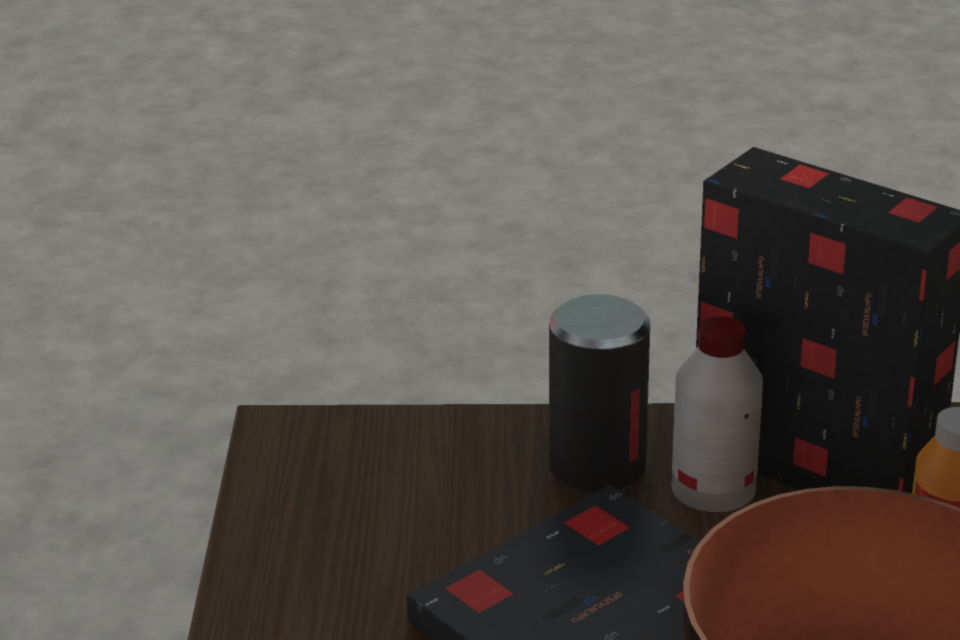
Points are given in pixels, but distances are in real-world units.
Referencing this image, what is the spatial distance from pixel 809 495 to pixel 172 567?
1619mm

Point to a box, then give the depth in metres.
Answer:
(834,315), 1.294 metres

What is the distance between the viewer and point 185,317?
3214 mm

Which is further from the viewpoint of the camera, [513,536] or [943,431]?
[513,536]

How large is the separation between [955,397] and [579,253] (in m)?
0.689

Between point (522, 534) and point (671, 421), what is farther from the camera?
point (671, 421)

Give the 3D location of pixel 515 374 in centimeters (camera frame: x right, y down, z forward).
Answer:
(5.3, 8.1, 305.6)

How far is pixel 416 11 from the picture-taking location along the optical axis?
4.249 meters

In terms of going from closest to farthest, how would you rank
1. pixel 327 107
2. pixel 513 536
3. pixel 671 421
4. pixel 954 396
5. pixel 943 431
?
1. pixel 943 431
2. pixel 513 536
3. pixel 671 421
4. pixel 954 396
5. pixel 327 107

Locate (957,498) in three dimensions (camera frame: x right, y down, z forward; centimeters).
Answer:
(29.3, 10.9, 125.6)

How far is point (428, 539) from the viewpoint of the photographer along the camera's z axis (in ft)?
4.389

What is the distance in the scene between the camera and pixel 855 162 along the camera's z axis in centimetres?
362.9

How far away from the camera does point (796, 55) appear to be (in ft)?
13.210

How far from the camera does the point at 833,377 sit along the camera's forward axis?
4.318 ft

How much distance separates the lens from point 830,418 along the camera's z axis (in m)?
1.332

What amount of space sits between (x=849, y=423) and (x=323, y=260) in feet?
6.898

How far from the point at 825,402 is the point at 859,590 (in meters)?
0.155

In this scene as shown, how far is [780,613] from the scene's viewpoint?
122.0cm
